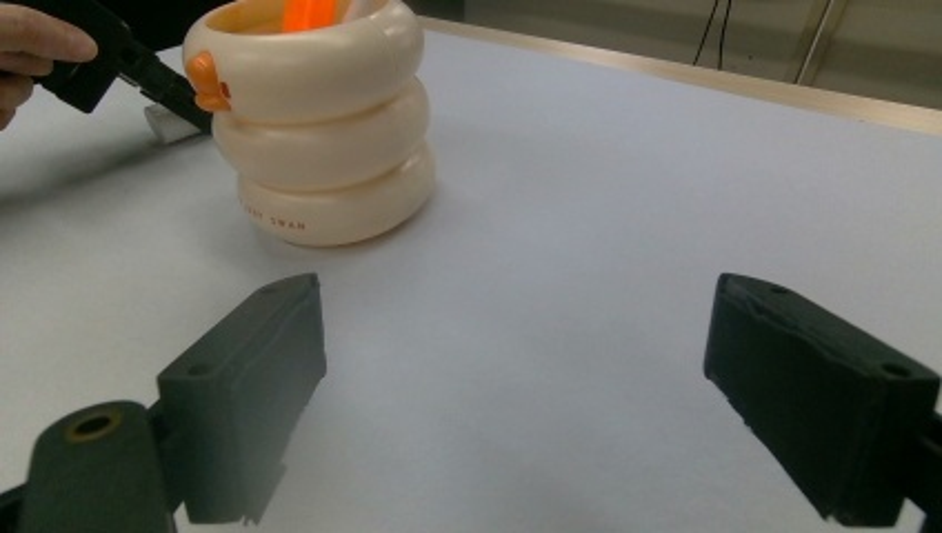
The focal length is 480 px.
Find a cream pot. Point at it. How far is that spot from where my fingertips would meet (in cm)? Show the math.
Where the fingertips would meet: at (508, 303), depth ≈ 11.2 cm
Cream pot: at (316, 134), depth ≈ 19.5 cm
Forward = object depth − fingertip depth = 19.5 − 11.2 = 8.3 cm
Right of the fingertips ≈ -7.1 cm
Down from the fingertips ≈ -6.2 cm
Distance = √(forward² + right² + down²) = √(8.3² + (-7.1)² + (-6.2)²) = 12.6 cm
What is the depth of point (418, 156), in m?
0.237
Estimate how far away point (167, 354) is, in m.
0.190
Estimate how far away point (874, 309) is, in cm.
19.2
